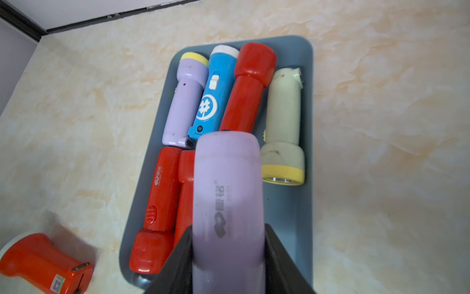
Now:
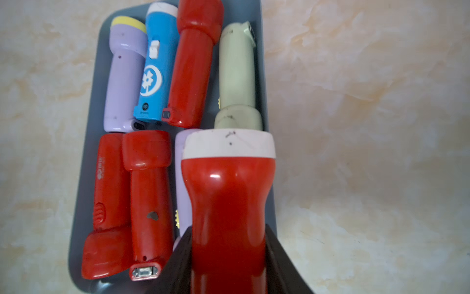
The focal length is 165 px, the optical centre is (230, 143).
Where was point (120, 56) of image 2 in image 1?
[184, 84]
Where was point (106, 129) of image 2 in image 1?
[163, 142]
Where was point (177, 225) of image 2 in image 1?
hidden
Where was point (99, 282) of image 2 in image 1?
[139, 277]
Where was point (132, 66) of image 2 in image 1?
[193, 93]
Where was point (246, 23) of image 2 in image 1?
[297, 69]
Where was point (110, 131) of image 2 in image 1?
[168, 145]
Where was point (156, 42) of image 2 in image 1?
[217, 76]
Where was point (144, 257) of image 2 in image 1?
hidden
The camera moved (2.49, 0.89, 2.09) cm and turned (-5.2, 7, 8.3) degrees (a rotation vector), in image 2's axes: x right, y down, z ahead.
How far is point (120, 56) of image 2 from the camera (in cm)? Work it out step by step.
In image 1: (184, 84)
Lens distortion: small, but non-square pixels can throw off triangulation
Estimated depth ≈ 17.9 cm
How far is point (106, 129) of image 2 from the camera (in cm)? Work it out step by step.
In image 1: (163, 142)
Lens distortion: small
With the camera's turn undone = (163, 142) rotated by (5.2, -7, -8.3) degrees = (138, 138)
Parallax in x = 138 − 106 = 32 px
Pixels from centre = 138 − 230 = -92 px
Depth = (focal length × move right − pixels from centre × move ahead) ÷ parallax = (165 × 2.49 − (-92) × 2.09) ÷ 32 = (410.85 − (-192.28)) ÷ 32 = 603.13 ÷ 32 = 18.8 cm
